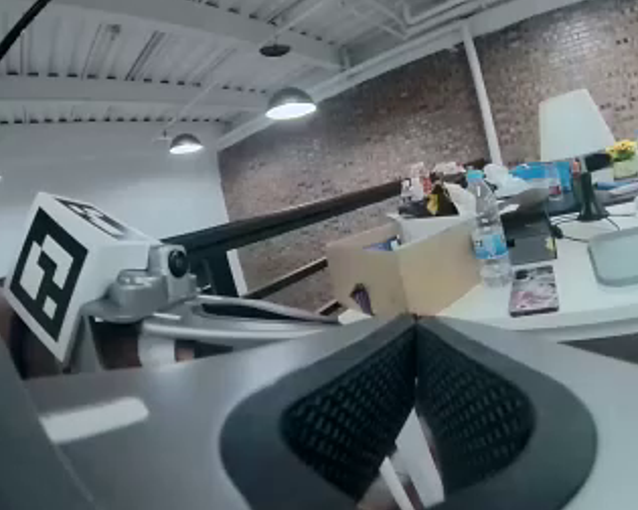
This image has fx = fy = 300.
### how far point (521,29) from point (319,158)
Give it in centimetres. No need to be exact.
323 centimetres.

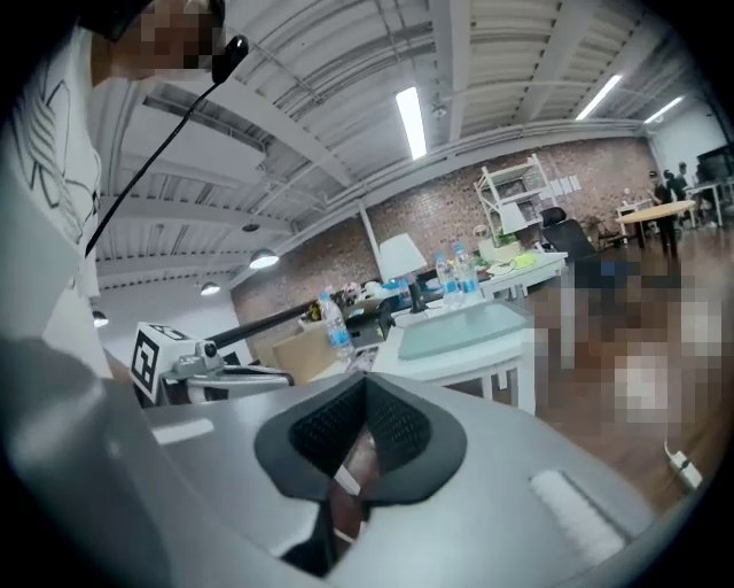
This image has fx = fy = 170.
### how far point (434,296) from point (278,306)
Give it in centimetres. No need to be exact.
445 centimetres.

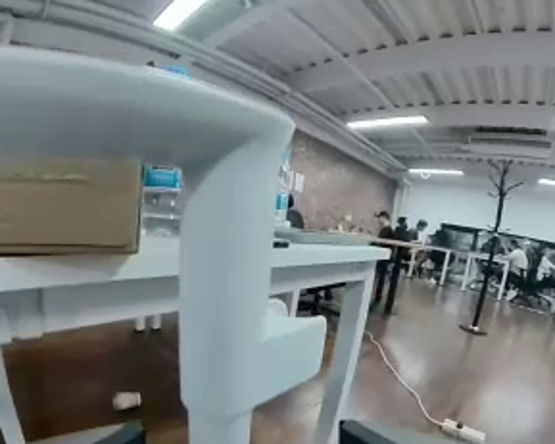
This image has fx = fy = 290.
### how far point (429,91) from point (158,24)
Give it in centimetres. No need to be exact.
356 centimetres.

